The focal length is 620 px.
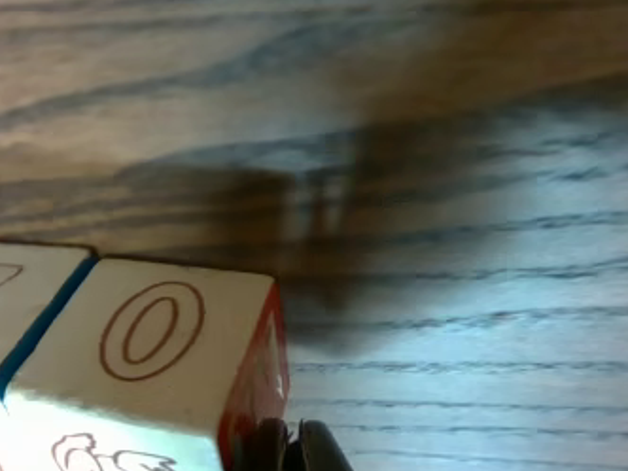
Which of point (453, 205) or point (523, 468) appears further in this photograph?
point (523, 468)

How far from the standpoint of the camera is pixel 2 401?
82mm

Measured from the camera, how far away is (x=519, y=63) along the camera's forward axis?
69 millimetres

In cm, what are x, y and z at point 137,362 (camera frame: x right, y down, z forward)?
(-2.4, 1.7, 8.3)

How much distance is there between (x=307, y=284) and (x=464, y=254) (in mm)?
25

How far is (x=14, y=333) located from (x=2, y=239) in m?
0.025

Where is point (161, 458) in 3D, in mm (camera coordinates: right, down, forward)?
(-20, 29, 79)

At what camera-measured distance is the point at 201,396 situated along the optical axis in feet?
0.256

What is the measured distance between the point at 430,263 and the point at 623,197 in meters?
0.026

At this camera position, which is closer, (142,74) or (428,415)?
(142,74)

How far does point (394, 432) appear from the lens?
114mm

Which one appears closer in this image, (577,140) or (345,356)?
(577,140)

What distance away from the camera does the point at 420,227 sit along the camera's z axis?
0.085 meters

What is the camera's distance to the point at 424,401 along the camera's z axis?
0.351 feet

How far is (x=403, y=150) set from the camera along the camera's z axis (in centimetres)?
7.9

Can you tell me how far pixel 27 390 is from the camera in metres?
0.080

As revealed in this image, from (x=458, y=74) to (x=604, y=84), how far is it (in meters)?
0.016

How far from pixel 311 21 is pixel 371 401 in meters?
0.068

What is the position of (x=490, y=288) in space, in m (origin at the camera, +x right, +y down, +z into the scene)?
(0.025, 0.008, 0.089)

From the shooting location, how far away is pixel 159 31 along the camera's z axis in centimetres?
7.6
